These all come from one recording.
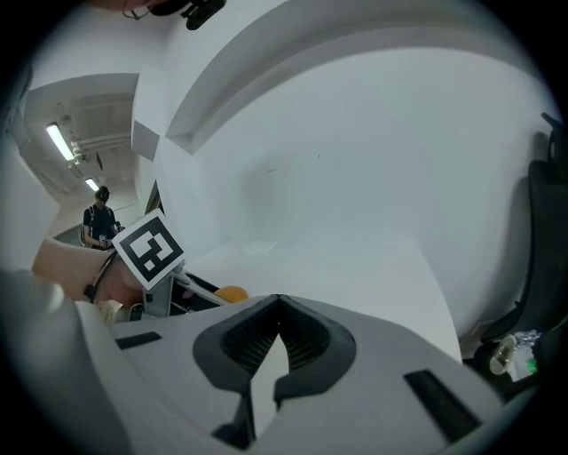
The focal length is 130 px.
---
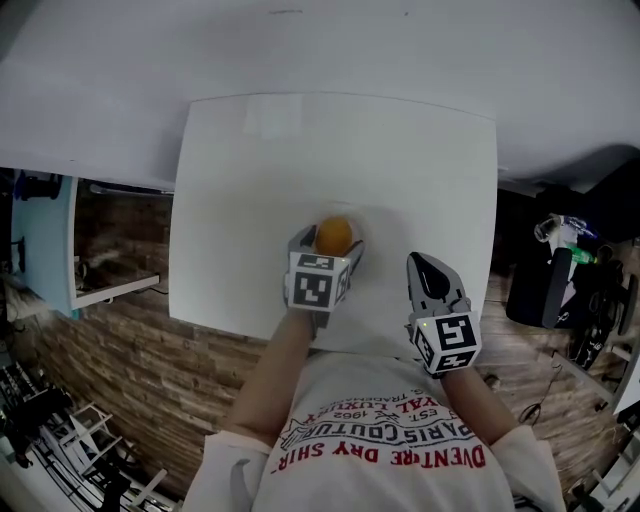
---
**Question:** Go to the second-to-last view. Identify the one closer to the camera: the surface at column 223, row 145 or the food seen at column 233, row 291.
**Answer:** The food seen at column 233, row 291 is nearer the lens.

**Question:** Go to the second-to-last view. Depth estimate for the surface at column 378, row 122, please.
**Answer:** About 23.8 cm.

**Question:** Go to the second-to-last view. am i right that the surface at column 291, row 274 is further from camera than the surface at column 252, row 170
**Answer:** no

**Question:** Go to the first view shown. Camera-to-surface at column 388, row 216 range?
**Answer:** Close to 30.7 cm.

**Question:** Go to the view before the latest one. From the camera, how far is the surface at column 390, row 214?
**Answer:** Roughly 30.2 cm.

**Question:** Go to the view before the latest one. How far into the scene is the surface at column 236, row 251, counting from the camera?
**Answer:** That's 55.0 cm.

